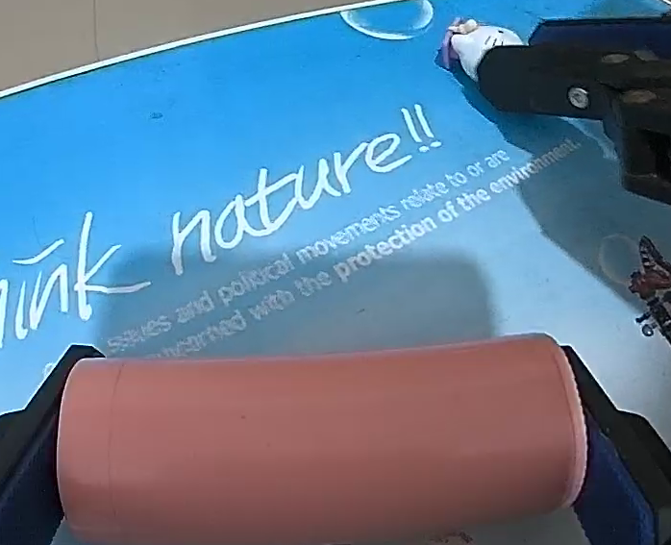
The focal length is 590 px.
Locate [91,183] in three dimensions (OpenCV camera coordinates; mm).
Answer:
(-66, -23, 149)

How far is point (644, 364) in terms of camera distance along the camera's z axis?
0.439 feet

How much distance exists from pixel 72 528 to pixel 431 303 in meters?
0.092

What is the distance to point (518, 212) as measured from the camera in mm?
154

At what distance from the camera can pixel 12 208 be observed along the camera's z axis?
0.143 meters

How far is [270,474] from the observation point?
0.286 feet

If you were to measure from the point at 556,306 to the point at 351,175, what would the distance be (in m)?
0.064

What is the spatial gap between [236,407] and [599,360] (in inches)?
3.55

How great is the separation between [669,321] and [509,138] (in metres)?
0.071

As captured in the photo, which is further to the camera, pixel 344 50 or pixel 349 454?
pixel 344 50

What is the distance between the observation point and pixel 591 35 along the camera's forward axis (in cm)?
15.3

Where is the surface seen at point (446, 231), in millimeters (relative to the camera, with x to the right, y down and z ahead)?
(28, -10, 150)

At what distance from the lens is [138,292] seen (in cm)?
13.5

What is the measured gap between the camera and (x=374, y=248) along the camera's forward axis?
0.478 feet

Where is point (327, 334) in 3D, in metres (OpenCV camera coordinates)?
(-0.002, 0.014, 0.134)

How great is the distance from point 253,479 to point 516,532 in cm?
6.2

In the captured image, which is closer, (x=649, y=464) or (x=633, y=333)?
(x=649, y=464)

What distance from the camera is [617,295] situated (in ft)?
0.471

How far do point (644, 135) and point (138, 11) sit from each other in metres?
1.115

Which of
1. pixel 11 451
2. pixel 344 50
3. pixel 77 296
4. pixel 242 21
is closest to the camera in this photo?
pixel 11 451

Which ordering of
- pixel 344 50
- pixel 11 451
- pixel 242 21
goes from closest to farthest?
pixel 11 451 < pixel 344 50 < pixel 242 21

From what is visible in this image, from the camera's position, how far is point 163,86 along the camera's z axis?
16.9 centimetres

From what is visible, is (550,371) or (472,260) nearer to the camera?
(550,371)
